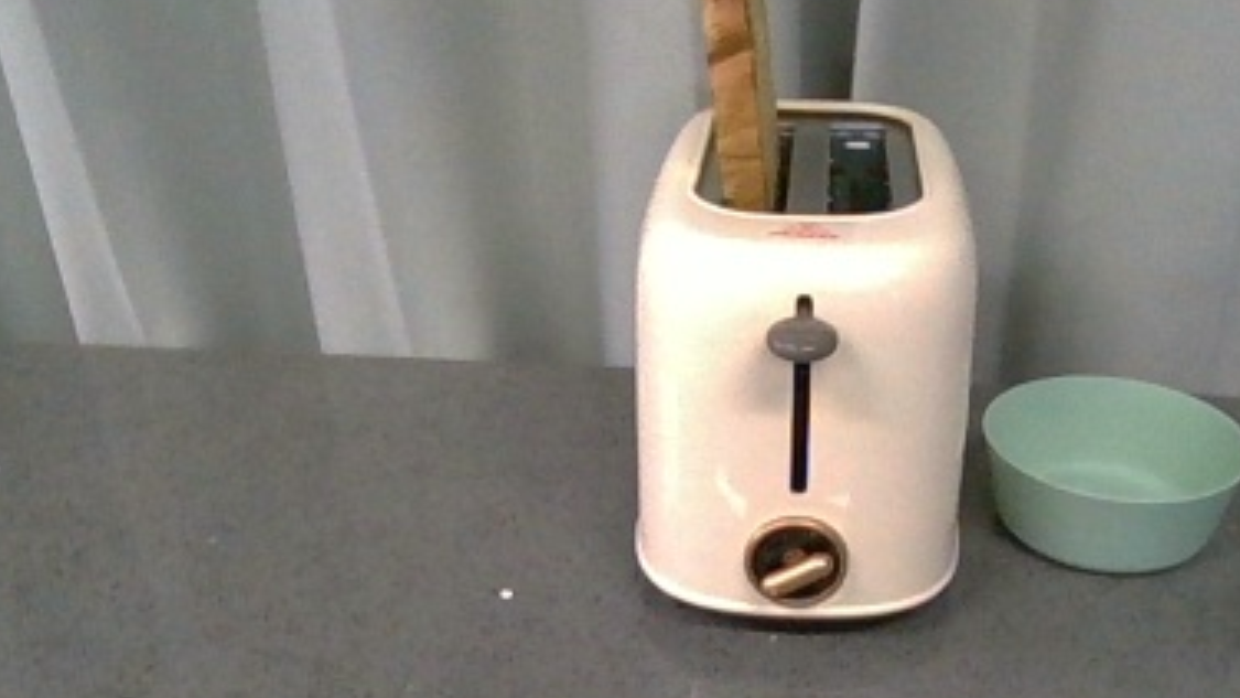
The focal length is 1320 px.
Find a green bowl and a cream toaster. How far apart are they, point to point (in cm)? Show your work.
Green bowl: pixel (1112, 471), depth ≈ 65.1 cm
Cream toaster: pixel (798, 329), depth ≈ 44.8 cm
Gap across the image ≈ 16.5 cm
Depth gap = 65.1 − 44.8 = 20.3 cm
Straight-line distance = √(gap across the image² + depth gap²) = √(16.5² + 20.3²) = 26.2 cm
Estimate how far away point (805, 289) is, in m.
0.455
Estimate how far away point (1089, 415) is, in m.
0.653
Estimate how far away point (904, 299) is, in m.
0.460
